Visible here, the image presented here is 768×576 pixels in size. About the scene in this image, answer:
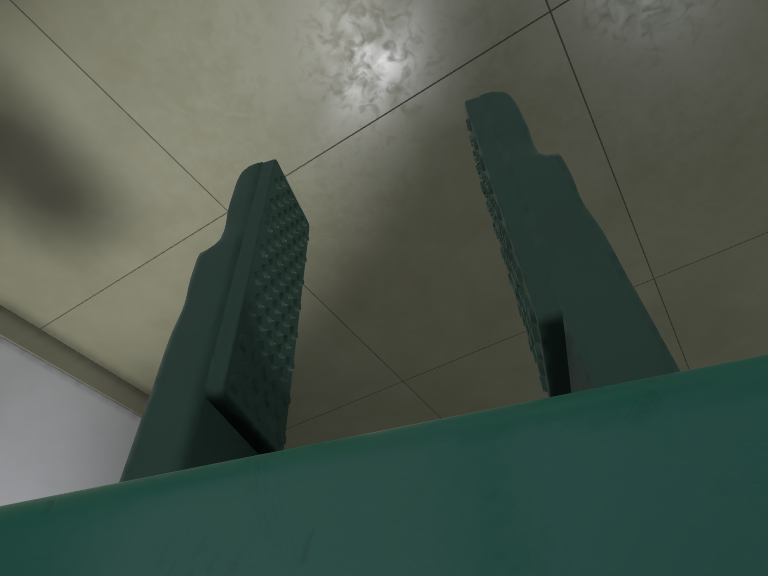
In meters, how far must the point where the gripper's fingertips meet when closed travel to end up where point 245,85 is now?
1.017

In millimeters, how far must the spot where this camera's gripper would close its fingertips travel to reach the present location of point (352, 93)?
994

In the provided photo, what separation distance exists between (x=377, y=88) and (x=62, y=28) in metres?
0.587

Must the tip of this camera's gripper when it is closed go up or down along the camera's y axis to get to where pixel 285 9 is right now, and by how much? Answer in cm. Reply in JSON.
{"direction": "up", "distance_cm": 46.7}

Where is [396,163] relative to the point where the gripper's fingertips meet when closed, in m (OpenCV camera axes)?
(0.029, -0.240, 1.038)

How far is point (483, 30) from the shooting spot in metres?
0.994

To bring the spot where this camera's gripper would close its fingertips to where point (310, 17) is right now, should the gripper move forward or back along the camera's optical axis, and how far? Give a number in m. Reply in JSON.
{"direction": "forward", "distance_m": 0.828}

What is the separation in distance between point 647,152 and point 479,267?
1.541 feet

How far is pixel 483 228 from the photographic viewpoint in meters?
1.310

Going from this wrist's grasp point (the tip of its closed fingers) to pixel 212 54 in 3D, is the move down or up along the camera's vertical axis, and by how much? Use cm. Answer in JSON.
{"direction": "up", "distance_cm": 40.7}

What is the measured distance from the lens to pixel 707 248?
1376 millimetres

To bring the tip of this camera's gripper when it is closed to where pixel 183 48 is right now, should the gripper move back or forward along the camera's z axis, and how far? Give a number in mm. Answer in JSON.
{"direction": "forward", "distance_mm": 858}

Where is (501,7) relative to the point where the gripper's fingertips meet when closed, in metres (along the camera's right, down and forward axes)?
(0.216, -0.475, 0.826)

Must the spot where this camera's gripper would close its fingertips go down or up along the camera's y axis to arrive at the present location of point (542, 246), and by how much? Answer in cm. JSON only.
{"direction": "down", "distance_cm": 3.1}

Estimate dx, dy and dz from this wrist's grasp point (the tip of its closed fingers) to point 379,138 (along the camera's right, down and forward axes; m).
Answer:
(-0.008, -0.283, 0.996)

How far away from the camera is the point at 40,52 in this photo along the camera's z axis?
39.23 inches

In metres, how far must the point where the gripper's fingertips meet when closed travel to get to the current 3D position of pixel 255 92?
1.018

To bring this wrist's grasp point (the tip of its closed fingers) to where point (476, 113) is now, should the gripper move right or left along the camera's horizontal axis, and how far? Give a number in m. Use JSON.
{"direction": "right", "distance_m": 0.021}

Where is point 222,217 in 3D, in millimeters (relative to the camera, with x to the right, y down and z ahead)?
(-385, -168, 1264)

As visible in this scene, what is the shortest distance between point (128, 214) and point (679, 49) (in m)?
1.231
